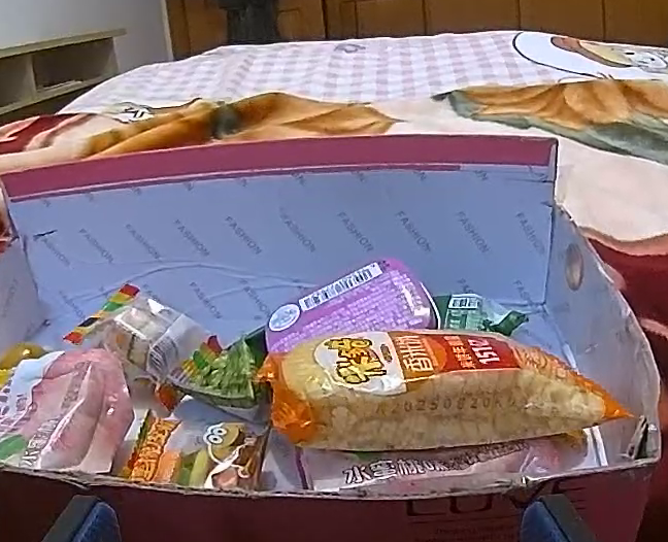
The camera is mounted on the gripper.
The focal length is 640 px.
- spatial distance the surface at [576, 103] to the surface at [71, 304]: 22.4 inches
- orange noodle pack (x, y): [436, 394]
